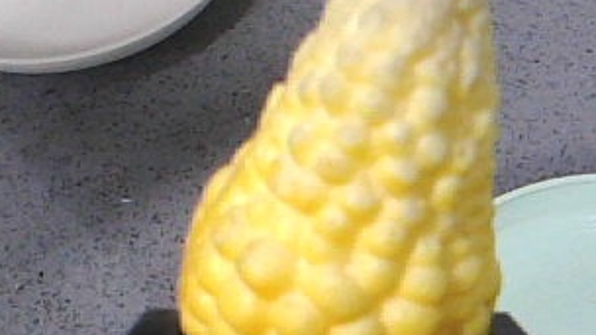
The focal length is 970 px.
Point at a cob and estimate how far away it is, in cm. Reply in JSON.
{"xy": [338, 283], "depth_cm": 9.6}
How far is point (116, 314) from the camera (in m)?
0.420
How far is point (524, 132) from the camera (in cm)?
46.2
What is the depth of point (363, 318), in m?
0.097
